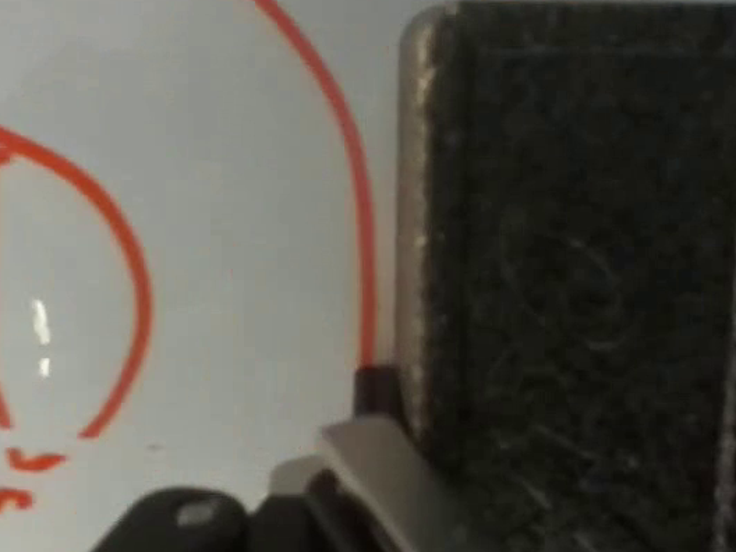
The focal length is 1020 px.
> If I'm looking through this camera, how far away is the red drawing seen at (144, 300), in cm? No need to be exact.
16 cm
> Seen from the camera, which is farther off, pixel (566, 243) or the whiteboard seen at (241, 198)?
The whiteboard seen at (241, 198)
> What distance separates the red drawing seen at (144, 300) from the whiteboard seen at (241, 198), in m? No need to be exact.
0.02 m
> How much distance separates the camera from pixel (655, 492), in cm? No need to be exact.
14 cm
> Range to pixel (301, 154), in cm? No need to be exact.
16 cm
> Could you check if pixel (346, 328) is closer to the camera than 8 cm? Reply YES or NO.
NO
